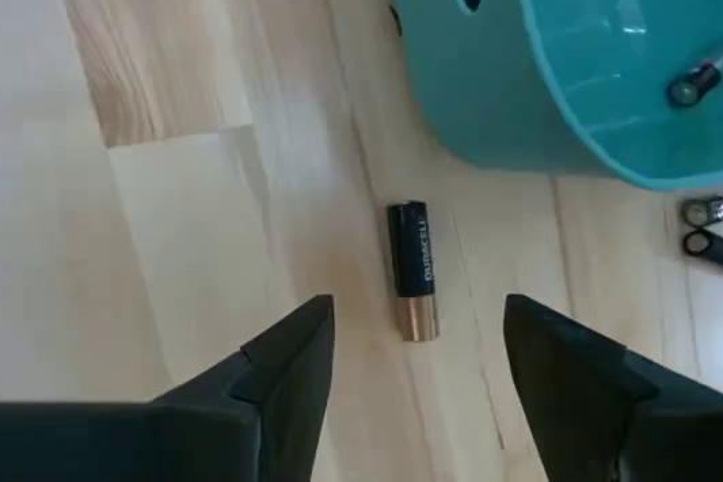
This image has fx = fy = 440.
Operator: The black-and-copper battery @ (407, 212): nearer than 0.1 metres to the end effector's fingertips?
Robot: yes
